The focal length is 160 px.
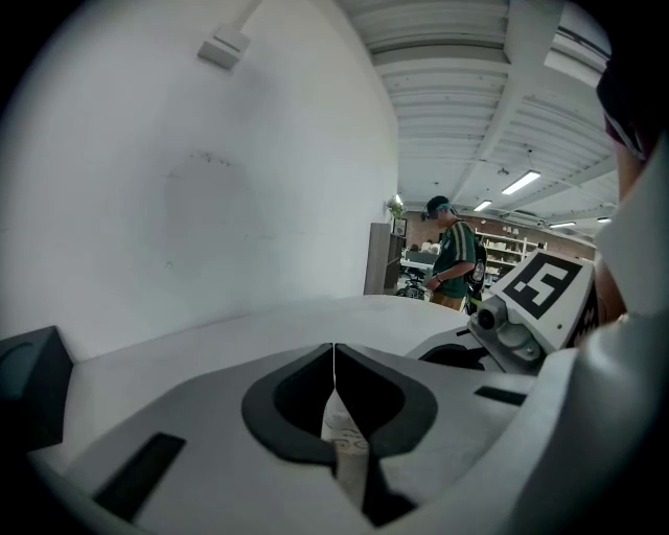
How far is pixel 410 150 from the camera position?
2065mm

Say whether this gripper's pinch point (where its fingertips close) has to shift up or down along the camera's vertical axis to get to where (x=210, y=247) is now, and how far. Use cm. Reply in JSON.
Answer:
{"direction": "up", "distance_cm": 9.4}

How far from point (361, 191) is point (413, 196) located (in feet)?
12.808

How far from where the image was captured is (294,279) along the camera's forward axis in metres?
0.462

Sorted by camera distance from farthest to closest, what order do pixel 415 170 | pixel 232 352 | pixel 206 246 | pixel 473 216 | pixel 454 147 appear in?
pixel 473 216, pixel 415 170, pixel 454 147, pixel 206 246, pixel 232 352

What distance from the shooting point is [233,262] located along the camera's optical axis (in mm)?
294

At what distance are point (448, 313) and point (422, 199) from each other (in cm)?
439.4

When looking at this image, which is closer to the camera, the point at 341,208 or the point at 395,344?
the point at 395,344

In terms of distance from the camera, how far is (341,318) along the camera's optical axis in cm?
36.4

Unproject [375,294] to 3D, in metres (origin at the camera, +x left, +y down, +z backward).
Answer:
(-0.292, 0.174, -1.058)

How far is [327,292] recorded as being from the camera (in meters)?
0.649

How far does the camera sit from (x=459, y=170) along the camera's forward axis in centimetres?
222.6

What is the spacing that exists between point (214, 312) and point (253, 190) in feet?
0.877

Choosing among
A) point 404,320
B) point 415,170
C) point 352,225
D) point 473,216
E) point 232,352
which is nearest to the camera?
point 232,352

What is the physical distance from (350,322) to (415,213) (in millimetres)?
4582

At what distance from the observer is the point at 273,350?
0.771 feet

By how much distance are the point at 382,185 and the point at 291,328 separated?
1.175 m

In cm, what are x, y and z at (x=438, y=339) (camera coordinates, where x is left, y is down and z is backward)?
(-10.9, 7.3, -13.8)

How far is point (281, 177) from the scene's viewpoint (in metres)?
0.352

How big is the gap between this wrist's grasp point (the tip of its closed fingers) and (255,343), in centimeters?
20.9

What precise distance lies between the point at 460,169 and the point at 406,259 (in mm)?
2108

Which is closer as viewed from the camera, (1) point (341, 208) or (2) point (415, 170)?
(1) point (341, 208)

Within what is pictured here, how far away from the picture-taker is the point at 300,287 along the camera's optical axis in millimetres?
495

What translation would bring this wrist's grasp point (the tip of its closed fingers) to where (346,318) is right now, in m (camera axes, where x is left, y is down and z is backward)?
(-0.023, 0.064, -0.256)

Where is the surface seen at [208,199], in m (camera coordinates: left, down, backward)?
(0.221, -0.124, -0.225)

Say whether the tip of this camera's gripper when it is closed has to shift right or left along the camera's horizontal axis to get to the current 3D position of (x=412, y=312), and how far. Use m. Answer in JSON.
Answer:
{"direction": "right", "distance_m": 0.214}

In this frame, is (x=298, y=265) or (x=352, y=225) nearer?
(x=298, y=265)
